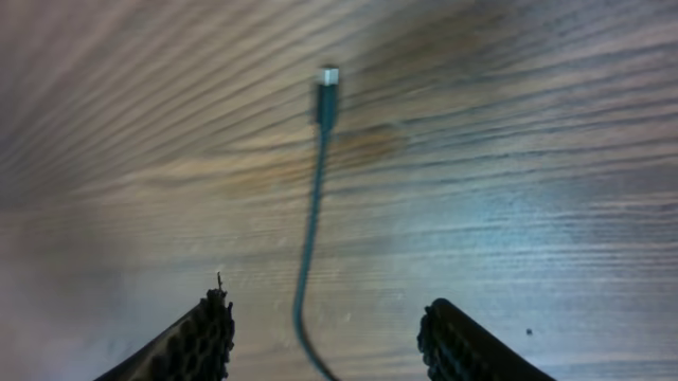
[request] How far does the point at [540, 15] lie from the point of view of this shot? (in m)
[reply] 0.124 metres
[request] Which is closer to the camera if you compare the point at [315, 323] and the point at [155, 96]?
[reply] the point at [155, 96]
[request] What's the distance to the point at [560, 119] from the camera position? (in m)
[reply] 0.138 metres
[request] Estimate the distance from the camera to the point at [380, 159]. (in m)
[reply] 0.170 metres
